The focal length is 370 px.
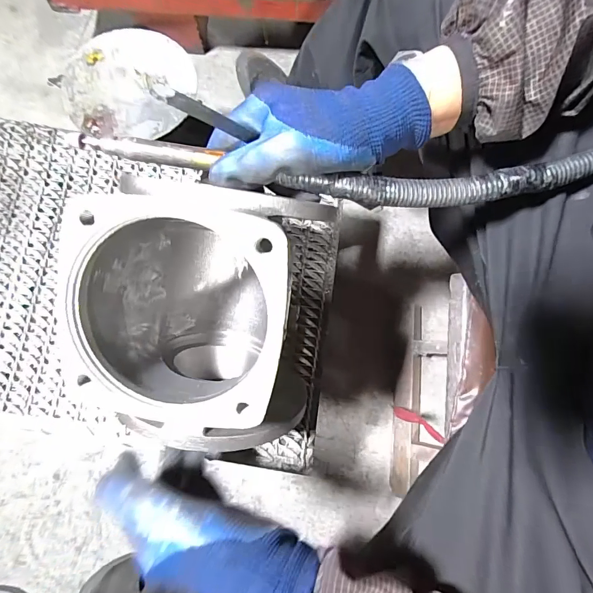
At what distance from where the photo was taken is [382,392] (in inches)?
25.55

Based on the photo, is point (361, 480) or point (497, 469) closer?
point (497, 469)

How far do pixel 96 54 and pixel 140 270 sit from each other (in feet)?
1.17

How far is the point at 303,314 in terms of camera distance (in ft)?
1.54

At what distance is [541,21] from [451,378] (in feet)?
1.12

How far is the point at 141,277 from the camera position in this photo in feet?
1.04

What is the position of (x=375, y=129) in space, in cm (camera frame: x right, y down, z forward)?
(5.1, -10.9, 24.1)

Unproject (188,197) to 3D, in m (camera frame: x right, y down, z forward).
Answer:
(-0.069, -0.063, 0.236)

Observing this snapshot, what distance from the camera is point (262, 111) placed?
0.806 ft

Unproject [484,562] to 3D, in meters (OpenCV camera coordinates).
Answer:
(0.133, 0.188, 0.262)

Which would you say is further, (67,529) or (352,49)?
(67,529)

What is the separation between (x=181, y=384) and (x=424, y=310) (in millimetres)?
509

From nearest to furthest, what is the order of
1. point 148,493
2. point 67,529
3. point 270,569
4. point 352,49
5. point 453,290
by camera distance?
point 270,569
point 148,493
point 352,49
point 453,290
point 67,529

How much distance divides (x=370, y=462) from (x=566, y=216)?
0.48m

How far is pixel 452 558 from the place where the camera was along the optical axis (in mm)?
267

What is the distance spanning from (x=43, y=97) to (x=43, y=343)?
1.777 feet

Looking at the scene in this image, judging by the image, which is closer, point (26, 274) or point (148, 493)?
point (148, 493)

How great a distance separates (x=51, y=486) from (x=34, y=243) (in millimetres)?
403

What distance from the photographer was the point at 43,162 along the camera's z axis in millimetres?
494

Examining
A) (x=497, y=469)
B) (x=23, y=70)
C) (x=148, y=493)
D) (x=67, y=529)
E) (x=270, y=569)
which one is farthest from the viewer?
(x=23, y=70)

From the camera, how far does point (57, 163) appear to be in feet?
1.62

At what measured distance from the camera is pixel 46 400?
1.445 ft

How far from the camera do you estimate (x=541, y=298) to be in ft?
1.01
